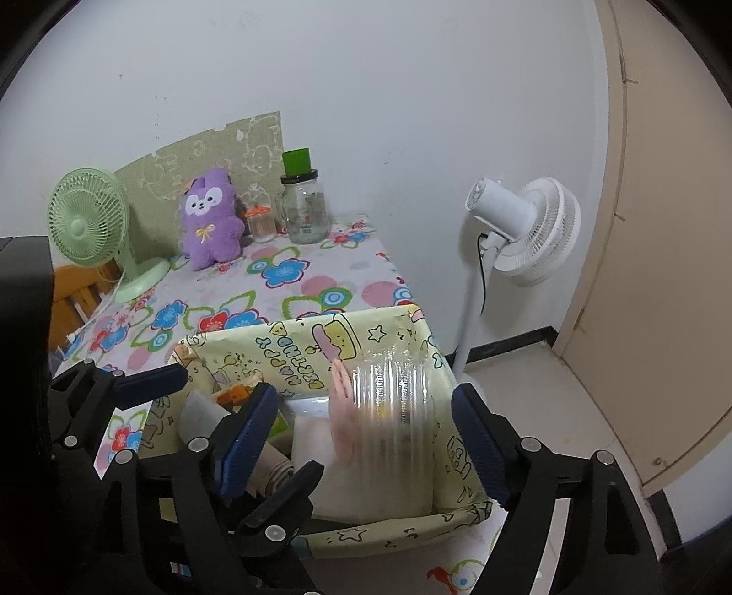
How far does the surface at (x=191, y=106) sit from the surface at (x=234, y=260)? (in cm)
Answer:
39.4cm.
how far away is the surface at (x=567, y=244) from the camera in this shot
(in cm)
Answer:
46.0cm.
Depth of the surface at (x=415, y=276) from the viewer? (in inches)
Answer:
32.1in.
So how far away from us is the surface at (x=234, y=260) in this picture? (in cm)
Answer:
52.9cm.
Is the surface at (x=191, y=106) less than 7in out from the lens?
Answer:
No.
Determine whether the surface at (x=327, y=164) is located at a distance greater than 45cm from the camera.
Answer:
Yes.
